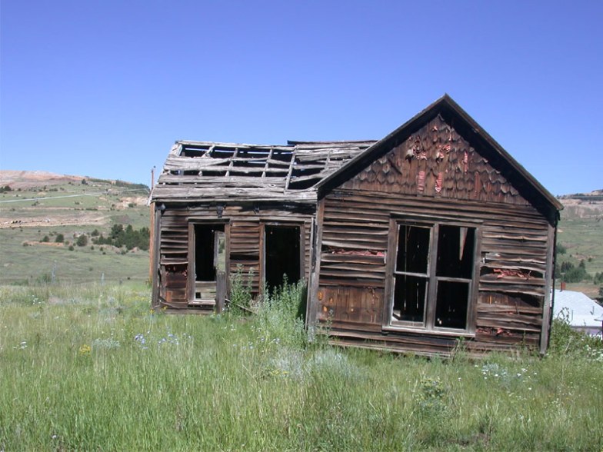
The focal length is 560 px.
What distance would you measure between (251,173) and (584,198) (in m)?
73.4

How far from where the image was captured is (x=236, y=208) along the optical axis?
46.8 ft

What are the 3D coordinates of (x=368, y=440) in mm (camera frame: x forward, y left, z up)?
(4945, -598, -1911)

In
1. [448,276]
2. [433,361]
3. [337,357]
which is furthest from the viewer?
[448,276]

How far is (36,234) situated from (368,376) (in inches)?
1510

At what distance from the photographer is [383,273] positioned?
9.94m

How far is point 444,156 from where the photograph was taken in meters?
10.1

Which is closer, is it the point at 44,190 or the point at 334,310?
the point at 334,310

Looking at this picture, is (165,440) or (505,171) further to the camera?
(505,171)

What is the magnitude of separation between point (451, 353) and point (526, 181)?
3359 millimetres

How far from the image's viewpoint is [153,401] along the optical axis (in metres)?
5.46

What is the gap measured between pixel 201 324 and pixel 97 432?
21.5ft

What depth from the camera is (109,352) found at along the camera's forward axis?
25.9ft

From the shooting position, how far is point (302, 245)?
14.4 meters

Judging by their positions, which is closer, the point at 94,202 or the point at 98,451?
the point at 98,451

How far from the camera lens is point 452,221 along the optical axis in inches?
396

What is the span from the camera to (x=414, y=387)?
6.37 meters

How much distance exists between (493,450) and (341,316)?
15.9ft

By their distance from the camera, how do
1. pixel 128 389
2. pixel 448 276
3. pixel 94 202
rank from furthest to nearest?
pixel 94 202 → pixel 448 276 → pixel 128 389

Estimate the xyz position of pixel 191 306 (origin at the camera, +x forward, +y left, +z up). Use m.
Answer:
(14.28, 2.81, -2.06)

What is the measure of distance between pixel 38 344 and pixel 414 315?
8.12 meters

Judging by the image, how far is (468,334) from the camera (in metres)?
10.0

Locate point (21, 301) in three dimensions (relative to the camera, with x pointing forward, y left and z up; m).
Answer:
(15.25, 7.66, -2.08)
